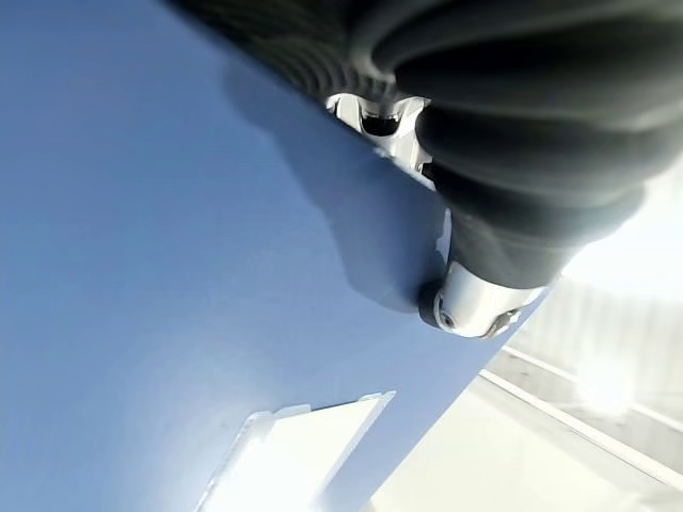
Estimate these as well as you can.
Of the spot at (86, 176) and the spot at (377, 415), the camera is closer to the spot at (86, 176).
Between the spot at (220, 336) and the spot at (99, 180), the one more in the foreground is the spot at (99, 180).
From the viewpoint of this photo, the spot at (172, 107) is 6.4 centimetres away.
